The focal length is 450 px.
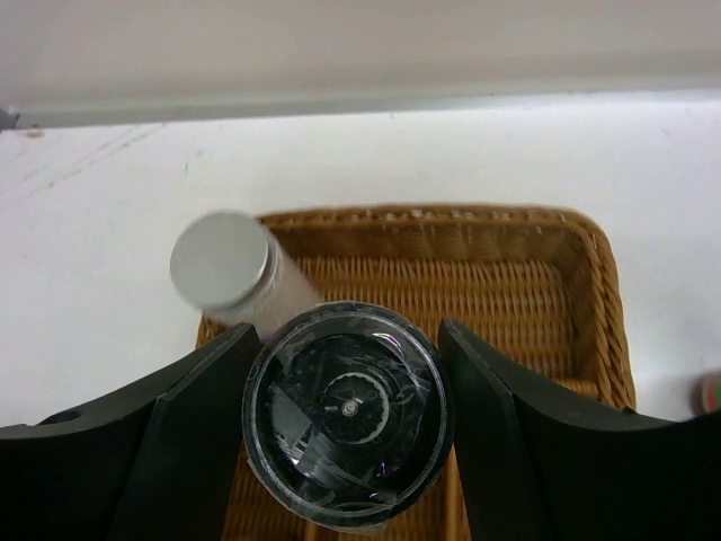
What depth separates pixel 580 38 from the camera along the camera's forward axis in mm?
391

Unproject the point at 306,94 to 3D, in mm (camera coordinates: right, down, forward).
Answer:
(-62, -202, 494)

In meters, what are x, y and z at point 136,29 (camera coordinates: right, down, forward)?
(-0.226, -0.245, 0.438)

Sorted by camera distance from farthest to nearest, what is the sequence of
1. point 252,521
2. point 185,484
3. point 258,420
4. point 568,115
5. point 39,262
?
point 39,262, point 568,115, point 252,521, point 258,420, point 185,484

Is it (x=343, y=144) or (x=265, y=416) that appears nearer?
(x=265, y=416)

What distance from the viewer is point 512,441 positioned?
0.077 metres

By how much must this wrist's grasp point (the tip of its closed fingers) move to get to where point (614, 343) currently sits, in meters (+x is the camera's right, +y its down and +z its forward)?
(0.162, 0.024, 0.125)

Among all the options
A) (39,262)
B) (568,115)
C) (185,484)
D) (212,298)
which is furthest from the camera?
(39,262)

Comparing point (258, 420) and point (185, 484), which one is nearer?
point (185, 484)

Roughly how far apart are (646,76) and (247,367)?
0.477 m

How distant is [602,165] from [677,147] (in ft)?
0.213

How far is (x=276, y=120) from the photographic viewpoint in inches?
18.98

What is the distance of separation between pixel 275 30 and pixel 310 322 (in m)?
0.389

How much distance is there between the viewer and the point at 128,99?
0.541 metres

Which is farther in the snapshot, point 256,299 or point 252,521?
point 252,521

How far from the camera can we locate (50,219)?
1.612ft

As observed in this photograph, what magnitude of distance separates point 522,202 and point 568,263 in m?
0.081

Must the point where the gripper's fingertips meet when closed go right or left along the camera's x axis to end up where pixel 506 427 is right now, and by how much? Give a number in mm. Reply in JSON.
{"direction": "right", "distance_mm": 31}

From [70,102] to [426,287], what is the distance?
52.0cm

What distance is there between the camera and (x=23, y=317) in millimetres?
447

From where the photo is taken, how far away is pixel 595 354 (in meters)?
0.281

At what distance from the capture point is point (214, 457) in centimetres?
10.6

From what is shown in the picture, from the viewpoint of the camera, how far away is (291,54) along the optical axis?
0.451 m

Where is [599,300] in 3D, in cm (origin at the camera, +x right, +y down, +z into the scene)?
(15.4, 1.7, 28.6)

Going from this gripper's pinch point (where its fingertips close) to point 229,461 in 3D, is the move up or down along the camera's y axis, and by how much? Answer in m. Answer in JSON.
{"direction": "down", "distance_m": 0.030}

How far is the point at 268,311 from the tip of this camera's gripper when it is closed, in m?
0.118

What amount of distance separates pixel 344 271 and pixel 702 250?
11.33 inches
